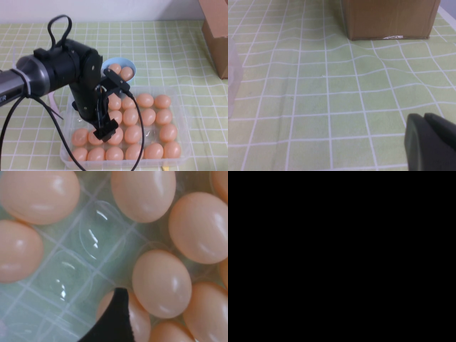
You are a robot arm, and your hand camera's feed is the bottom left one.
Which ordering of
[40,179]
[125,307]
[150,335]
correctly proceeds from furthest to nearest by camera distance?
[150,335]
[40,179]
[125,307]

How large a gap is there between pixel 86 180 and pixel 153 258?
0.08m

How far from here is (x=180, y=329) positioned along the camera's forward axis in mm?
181

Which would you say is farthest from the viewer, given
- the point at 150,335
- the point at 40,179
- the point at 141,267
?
the point at 150,335

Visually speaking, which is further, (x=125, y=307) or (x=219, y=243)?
(x=219, y=243)

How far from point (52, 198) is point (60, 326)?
0.418 feet

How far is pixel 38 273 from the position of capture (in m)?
0.19

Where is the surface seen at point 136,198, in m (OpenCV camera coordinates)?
(0.013, -0.038, 0.137)

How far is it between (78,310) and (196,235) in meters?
0.12

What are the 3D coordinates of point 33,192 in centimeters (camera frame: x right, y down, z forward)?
(-4.8, -3.9, 12.9)

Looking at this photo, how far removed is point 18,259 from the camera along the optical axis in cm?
14.0

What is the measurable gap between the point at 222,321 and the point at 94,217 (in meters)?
0.12

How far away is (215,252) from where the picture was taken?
14.7 centimetres

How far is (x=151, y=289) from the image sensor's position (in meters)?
0.16

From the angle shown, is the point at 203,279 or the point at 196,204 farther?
the point at 203,279

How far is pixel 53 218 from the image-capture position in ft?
0.47

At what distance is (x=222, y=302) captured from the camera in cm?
16.4

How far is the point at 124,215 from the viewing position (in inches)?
7.08

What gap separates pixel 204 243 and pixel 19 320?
175 millimetres

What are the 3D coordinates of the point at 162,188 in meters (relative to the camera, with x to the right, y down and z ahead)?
(0.030, -0.044, 0.135)

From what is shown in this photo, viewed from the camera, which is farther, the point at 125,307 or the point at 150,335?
the point at 150,335

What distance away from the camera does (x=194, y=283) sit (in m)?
0.19

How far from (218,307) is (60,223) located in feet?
0.46
